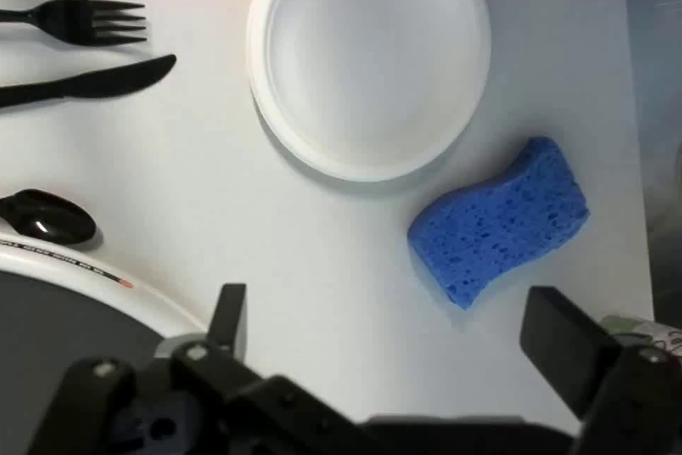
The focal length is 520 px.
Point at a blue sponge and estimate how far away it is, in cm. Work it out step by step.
Location: (499, 221)
Endpoints: (429, 269), (572, 174)
Size in pixels = √((572 - 429)² + (269 - 174)²) = 172 px
Actual size ≈ 11.2 cm
Depth = focal length × actual size / size in pixels = 520 × 11.2 / 172 = 33.9 cm
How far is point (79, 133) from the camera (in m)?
0.296
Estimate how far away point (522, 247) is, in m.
0.349
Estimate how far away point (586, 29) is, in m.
0.341
